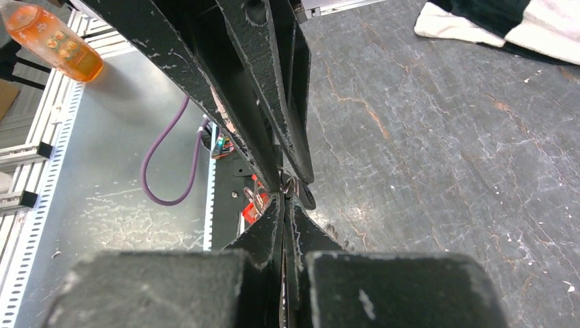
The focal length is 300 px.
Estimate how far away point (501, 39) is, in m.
0.452
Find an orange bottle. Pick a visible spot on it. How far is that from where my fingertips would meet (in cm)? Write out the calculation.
Where the fingertips would meet: pixel (285, 198), depth: about 15.0 cm
Orange bottle: pixel (39, 31), depth: about 55.6 cm
Forward = object depth - fingertip depth = 55.6 - 15.0 = 40.6 cm
Right of the fingertips: about -47.1 cm
Down from the fingertips: about -27.1 cm
Total distance = sqrt(forward^2 + right^2 + down^2) = sqrt(40.6^2 + (-47.1)^2 + (-27.1)^2) = 67.8 cm
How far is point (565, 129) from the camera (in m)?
0.395
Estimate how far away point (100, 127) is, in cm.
61.3
